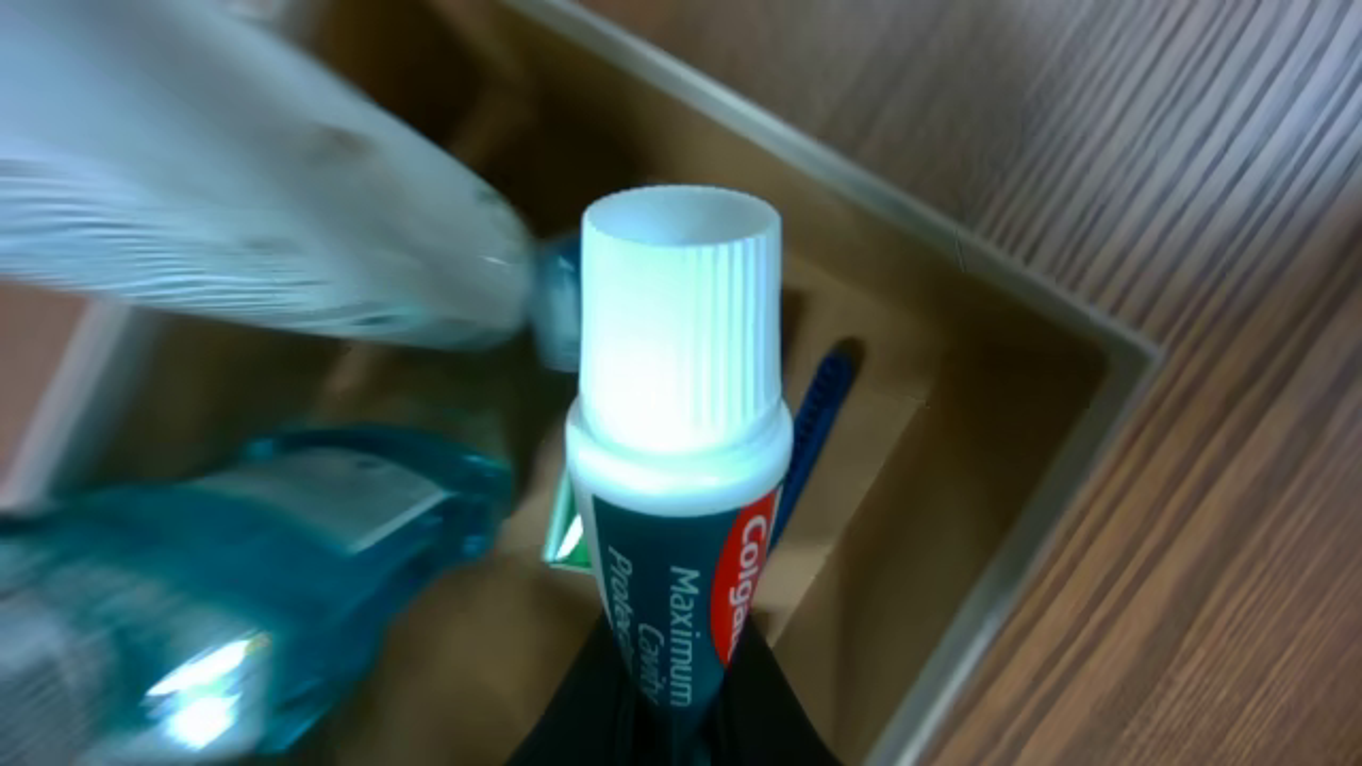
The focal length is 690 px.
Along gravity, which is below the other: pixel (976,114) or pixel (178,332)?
It's pixel (976,114).
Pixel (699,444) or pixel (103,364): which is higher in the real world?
Pixel (699,444) is higher.
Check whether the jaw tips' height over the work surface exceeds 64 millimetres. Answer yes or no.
yes
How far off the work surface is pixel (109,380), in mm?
It's 97 millimetres up.
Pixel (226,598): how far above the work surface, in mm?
It's 126 millimetres up.
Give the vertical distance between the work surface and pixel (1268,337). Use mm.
It's 0 millimetres up.
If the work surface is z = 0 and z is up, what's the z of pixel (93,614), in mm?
Its height is 136 millimetres.
